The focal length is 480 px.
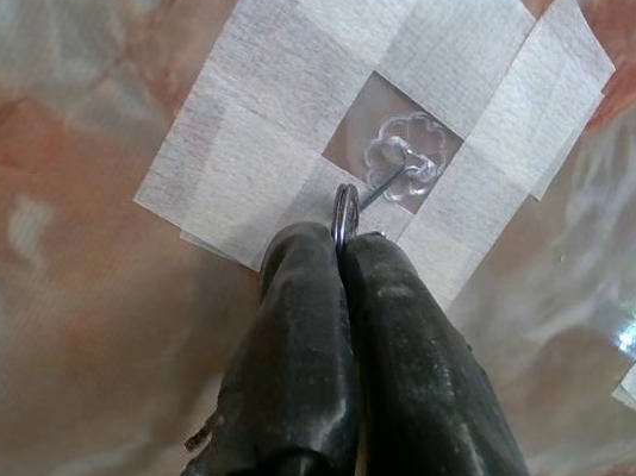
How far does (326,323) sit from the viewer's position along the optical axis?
6.3 cm

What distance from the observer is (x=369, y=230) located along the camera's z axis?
0.13 metres

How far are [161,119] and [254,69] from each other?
0.071 ft

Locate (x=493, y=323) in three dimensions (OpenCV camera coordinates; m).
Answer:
(0.058, 0.028, 0.163)

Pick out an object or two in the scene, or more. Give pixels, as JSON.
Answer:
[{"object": "key ring", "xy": [344, 211]}, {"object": "wire hook", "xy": [376, 193]}]

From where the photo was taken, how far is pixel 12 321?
10.1 cm

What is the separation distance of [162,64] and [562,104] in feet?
0.34

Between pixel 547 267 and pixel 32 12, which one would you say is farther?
pixel 547 267

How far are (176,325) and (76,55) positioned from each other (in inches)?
2.53

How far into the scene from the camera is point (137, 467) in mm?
132

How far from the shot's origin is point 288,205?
0.374 feet

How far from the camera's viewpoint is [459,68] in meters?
0.12

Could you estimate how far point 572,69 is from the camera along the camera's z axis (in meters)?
0.13

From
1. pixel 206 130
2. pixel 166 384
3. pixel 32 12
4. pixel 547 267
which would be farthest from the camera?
pixel 547 267

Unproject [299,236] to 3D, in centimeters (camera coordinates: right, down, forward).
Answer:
(-0.4, 0.0, 10.2)

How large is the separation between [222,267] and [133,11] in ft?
0.19

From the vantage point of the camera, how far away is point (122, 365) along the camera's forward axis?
115mm

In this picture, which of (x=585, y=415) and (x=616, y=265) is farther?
(x=585, y=415)
